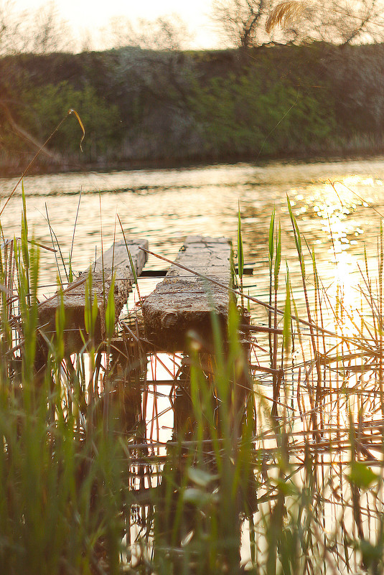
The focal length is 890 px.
Q: Grasp planning: width of the weathered wooden plank at <189, 294> in metres? Roughly is fine.
A: Maybe 0.2 m.
Q: Of the cattail leaf at <287, 316> and the wooden dock at <161, 304>, which is a longer way from the camera?
A: My answer is the wooden dock.
